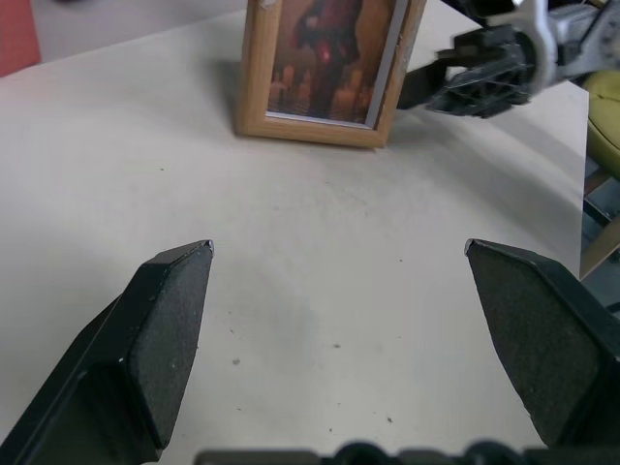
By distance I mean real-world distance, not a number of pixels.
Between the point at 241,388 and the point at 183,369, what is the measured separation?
87 millimetres

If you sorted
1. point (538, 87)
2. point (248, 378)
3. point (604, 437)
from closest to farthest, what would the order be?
1. point (604, 437)
2. point (248, 378)
3. point (538, 87)

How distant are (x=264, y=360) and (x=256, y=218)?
0.278ft

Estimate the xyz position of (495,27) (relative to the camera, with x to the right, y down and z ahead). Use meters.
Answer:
(0.133, -0.149, 0.271)

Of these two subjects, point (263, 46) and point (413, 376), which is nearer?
point (413, 376)

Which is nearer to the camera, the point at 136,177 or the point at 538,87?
the point at 136,177

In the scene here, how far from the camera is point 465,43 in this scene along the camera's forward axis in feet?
0.933

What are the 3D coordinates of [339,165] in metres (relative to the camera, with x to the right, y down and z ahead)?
(0.021, -0.050, 0.278)

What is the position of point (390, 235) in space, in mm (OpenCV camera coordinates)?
(52, 1, 249)

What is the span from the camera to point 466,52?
0.930ft

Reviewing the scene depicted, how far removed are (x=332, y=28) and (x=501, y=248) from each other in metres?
0.213

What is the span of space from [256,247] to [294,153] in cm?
9.0

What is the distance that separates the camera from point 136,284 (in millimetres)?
73

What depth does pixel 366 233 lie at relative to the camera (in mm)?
243

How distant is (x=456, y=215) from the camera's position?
0.284 meters

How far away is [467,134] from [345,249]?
0.719 ft

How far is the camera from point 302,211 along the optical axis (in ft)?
0.779

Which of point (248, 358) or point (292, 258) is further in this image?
point (292, 258)

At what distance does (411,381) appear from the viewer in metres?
0.186

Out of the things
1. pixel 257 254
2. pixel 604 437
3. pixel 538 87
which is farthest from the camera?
pixel 538 87

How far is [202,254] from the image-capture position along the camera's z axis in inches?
3.87

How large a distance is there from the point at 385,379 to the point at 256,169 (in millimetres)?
147

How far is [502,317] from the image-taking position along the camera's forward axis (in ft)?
0.284
